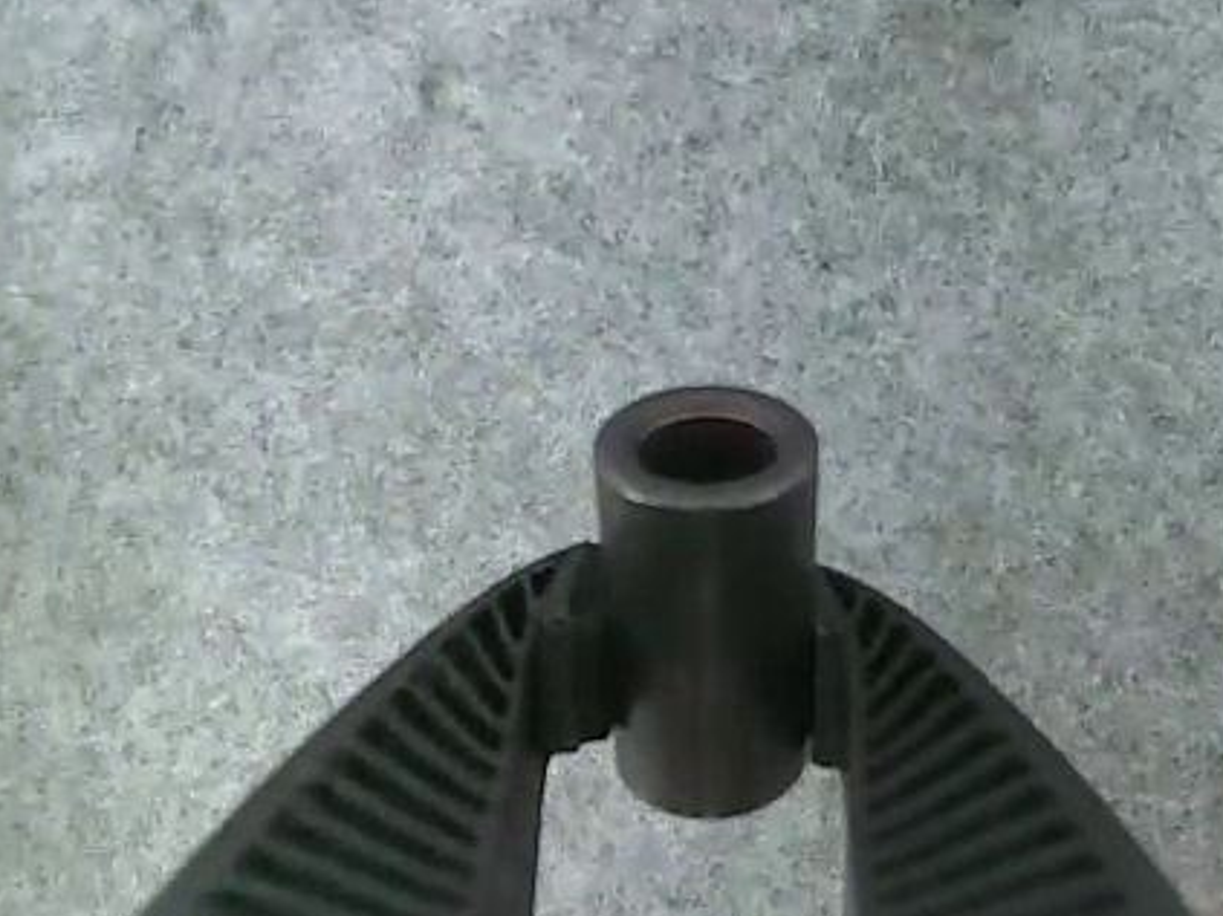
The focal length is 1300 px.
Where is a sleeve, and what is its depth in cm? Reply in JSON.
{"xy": [704, 527], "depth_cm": 11.0}
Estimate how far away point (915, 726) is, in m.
0.105
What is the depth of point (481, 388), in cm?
24.4
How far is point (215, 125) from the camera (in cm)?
25.3
